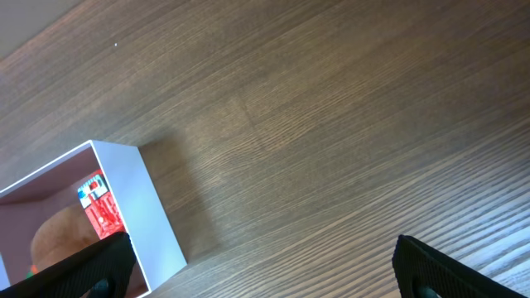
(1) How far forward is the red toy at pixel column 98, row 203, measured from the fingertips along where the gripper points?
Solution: 20.1 centimeters
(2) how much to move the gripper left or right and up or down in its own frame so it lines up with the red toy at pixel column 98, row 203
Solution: 20.7 centimeters left, then 13.0 centimeters down
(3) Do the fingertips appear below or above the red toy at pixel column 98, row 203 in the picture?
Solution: below
